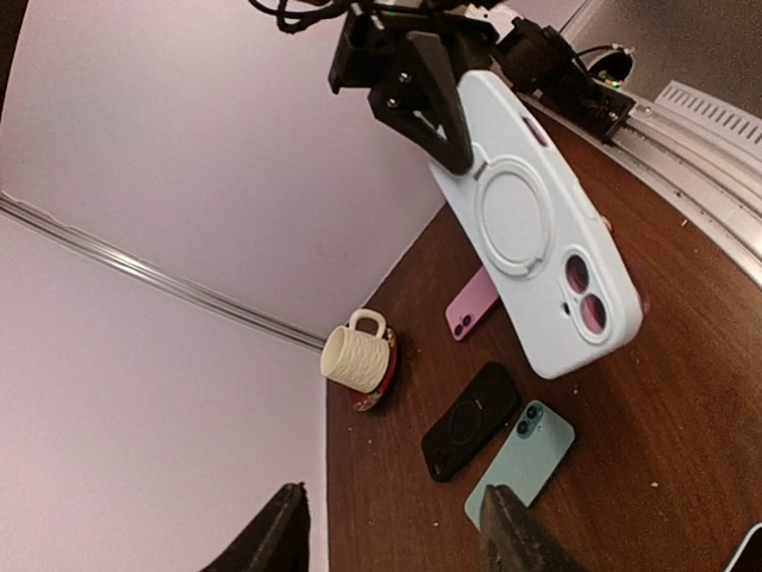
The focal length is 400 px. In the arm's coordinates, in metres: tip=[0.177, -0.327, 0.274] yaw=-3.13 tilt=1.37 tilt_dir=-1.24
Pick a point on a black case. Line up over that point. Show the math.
Black case: at (485, 405)
Where the gripper would land: (706, 515)
Gap right in the picture: about -0.187 m
Gap up in the picture: about 0.185 m
Picture right, in the arm's axes = (cos(yaw), sin(yaw)) = (cos(-3.13), sin(-3.13)) = (-1.000, -0.012)
Picture up, in the arm's axes = (-sin(yaw), cos(yaw)) = (0.012, -1.000)
Move = gap right * picture right + gap up * picture up = -0.187 * (-1.000, -0.012) + 0.185 * (0.012, -1.000) = (0.189, -0.183) m
New position = tip + move = (0.177, -0.327) + (0.189, -0.183) = (0.366, -0.510) m
Length of the move = sqrt(0.189^2 + (-0.183)^2) = 0.263 m
Lined up before the move (within 0.02 m)? 0.263 >= 0.02, so no
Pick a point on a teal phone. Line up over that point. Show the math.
Teal phone: at (525, 464)
Where the gripper would land: (706, 515)
Gap right in the picture: about -0.150 m
Gap up in the picture: about 0.103 m
Picture right, in the arm's axes = (cos(yaw), sin(yaw)) = (cos(-3.13), sin(-3.13)) = (-1.000, -0.012)
Picture up, in the arm's axes = (-sin(yaw), cos(yaw)) = (0.012, -1.000)
Move = gap right * picture right + gap up * picture up = -0.150 * (-1.000, -0.012) + 0.103 * (0.012, -1.000) = (0.151, -0.101) m
New position = tip + move = (0.177, -0.327) + (0.151, -0.101) = (0.328, -0.428) m
Length of the move = sqrt(0.151^2 + (-0.101)^2) = 0.182 m
Lined up before the move (within 0.02 m)? 0.182 >= 0.02, so no
